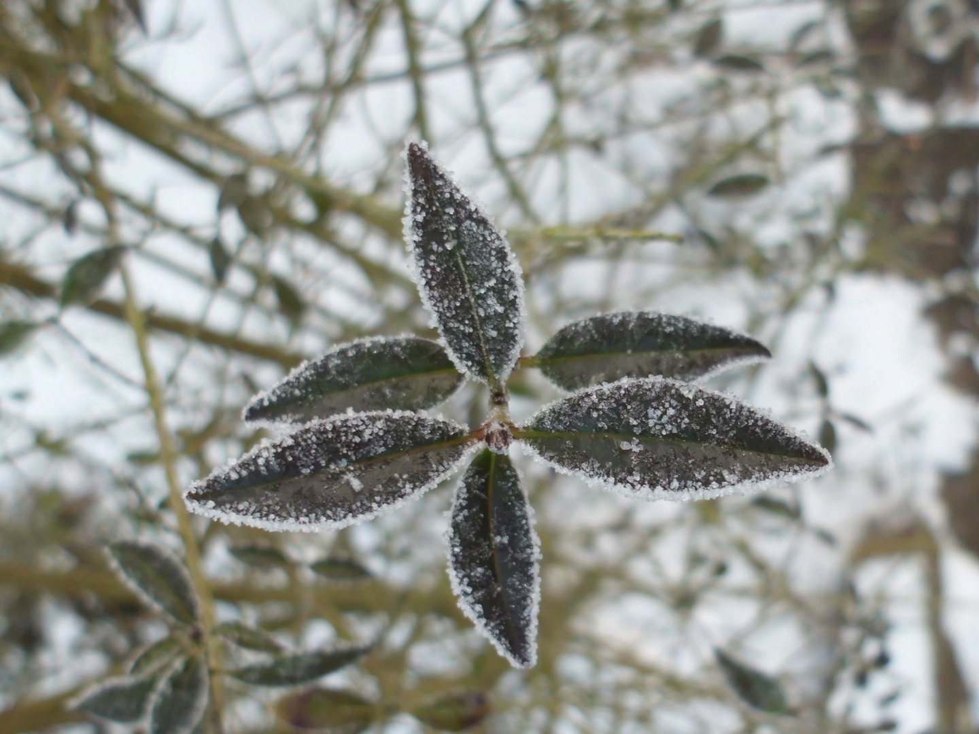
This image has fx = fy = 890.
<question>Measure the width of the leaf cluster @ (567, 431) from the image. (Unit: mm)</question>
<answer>91 millimetres</answer>
